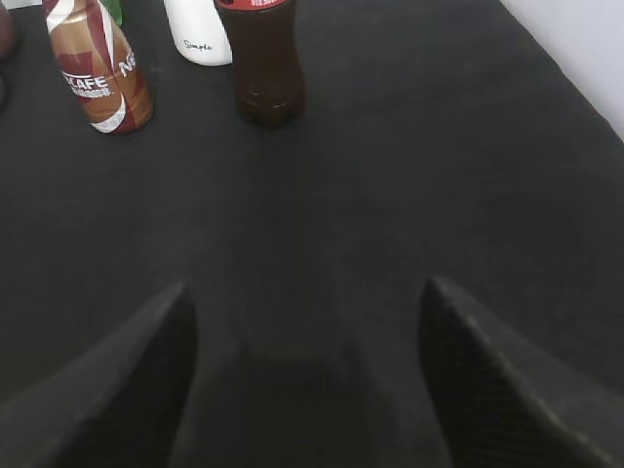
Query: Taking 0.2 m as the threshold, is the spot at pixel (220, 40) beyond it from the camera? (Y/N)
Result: Y
